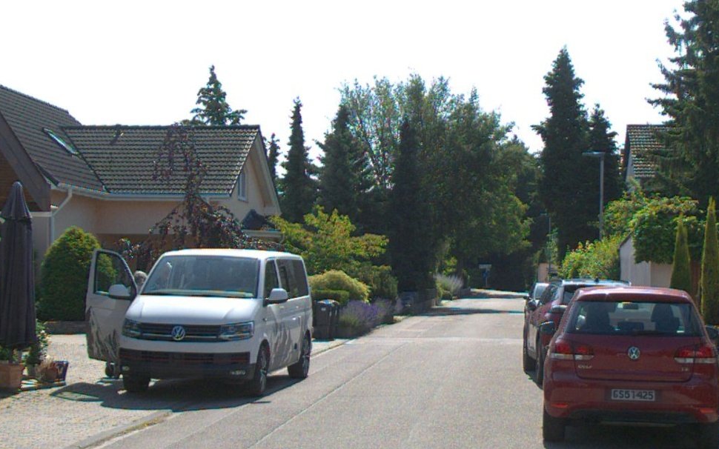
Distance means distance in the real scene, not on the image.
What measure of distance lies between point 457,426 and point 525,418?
1139 millimetres

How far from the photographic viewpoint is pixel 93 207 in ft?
129

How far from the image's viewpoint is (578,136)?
6245cm

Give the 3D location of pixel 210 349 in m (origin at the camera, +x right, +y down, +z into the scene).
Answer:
(-1.91, 1.53, 15.46)

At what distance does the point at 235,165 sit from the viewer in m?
40.4

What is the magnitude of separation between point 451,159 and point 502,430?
47098 millimetres

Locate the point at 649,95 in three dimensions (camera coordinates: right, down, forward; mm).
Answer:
(14721, -6221, 60457)

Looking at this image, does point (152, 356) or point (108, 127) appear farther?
point (108, 127)

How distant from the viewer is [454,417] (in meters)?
13.4

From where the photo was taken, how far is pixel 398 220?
57851mm

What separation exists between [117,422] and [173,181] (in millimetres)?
26446

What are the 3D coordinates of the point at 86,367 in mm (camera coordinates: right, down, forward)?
(-4516, 2256, 19977)

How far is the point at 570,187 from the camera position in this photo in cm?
6016

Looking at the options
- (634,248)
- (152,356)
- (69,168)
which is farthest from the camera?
(69,168)

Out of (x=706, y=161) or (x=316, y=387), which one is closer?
(x=316, y=387)

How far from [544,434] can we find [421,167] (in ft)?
151

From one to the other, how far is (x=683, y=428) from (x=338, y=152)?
1709 inches

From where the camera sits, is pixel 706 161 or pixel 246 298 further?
pixel 706 161

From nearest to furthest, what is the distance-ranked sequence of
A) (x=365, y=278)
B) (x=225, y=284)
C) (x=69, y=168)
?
(x=225, y=284) < (x=69, y=168) < (x=365, y=278)

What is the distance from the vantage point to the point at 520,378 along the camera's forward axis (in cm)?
1865

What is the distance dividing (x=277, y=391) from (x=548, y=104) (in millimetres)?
47982

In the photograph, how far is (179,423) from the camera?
530 inches

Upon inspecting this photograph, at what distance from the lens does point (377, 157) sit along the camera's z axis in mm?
62780
